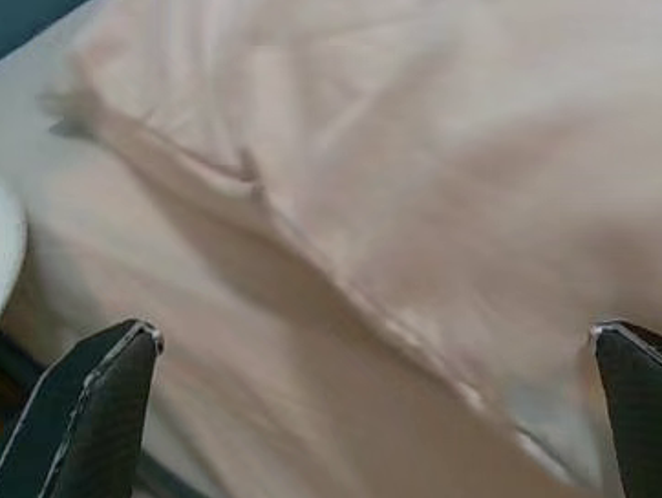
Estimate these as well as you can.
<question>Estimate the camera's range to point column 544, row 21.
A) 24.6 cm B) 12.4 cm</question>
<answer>B</answer>
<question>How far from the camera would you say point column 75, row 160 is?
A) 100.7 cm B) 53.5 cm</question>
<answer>B</answer>
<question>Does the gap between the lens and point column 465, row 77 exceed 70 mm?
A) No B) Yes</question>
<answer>B</answer>
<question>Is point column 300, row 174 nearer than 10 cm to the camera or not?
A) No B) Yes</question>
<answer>A</answer>
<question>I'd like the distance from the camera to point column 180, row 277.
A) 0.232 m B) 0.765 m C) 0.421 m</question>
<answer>C</answer>
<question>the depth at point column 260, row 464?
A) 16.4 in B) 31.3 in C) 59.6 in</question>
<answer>A</answer>
